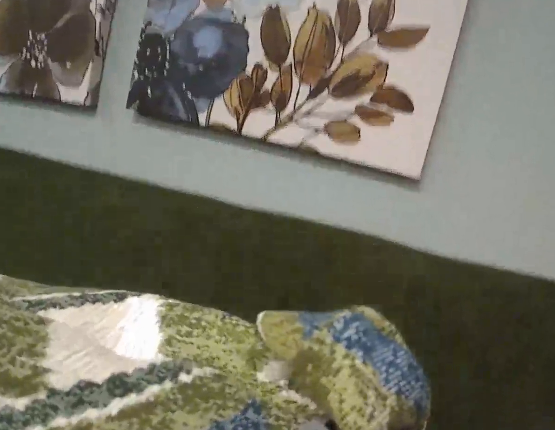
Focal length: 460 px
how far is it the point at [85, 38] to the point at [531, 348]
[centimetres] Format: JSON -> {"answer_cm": 103.8}
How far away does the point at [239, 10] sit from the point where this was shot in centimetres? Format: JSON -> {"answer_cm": 92.9}
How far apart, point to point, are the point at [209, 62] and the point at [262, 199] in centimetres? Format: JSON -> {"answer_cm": 28.4}
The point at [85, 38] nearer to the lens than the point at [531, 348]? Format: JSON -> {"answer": false}
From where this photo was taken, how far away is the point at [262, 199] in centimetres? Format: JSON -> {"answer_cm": 95.9}
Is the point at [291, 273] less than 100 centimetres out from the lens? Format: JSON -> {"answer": true}
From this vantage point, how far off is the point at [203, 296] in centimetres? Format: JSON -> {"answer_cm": 58.4}
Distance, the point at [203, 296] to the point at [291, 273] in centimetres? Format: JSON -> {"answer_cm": 11.4}
